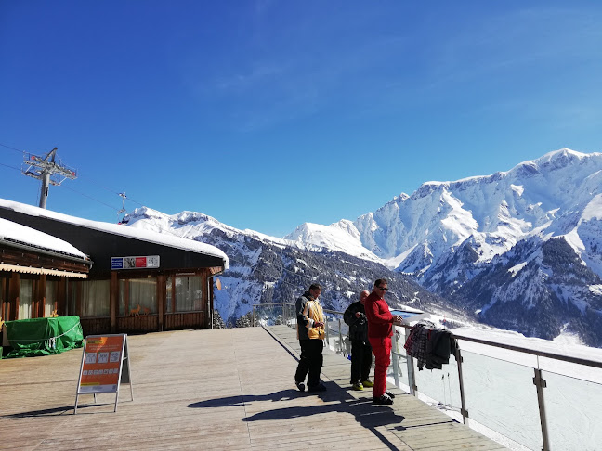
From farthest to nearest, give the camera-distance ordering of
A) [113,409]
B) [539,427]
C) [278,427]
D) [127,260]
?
[127,260]
[113,409]
[278,427]
[539,427]

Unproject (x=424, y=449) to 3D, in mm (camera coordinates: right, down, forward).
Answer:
(1269, 2313, 4305)

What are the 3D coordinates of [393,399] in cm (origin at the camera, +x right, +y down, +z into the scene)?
(133, 250, 600)

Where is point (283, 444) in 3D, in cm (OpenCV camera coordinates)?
(-19, 238, 452)

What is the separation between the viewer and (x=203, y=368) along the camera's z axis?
897 centimetres

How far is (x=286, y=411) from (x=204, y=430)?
1.14 meters

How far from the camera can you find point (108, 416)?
5.72 m

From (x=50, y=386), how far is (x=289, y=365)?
455 cm

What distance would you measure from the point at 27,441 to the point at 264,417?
2.77m

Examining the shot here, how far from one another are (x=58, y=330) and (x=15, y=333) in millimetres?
1026

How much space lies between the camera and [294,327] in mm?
16844

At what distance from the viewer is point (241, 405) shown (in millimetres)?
6008

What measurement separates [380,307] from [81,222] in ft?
52.8

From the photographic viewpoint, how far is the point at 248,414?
5.60 meters

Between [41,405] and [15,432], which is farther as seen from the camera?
[41,405]

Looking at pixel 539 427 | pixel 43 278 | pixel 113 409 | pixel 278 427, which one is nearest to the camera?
pixel 539 427

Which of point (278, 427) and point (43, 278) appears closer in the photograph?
point (278, 427)

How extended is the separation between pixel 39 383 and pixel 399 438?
273 inches

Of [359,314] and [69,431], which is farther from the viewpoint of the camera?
[359,314]

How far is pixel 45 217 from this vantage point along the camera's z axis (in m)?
17.3

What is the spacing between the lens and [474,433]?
4.71m

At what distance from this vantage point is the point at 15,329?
37.4 feet

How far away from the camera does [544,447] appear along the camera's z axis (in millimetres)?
4094
